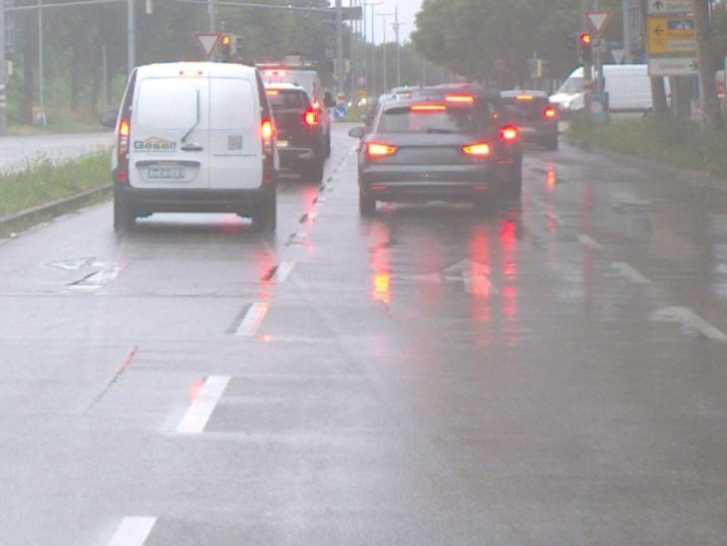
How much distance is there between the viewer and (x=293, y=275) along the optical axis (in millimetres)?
35718

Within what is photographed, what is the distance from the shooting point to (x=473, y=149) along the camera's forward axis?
41.2 m

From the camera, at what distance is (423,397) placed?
57.7ft

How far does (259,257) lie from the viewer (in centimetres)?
3579

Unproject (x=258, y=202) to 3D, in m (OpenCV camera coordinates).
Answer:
(-1.09, -0.73, 35.62)

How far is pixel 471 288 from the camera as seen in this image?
4116cm

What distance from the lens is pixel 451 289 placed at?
1621 inches

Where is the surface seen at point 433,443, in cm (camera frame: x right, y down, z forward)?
(31, 75, 1531)

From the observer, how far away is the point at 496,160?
4109cm

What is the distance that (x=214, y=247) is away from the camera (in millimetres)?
35716

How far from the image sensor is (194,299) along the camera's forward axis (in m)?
35.7
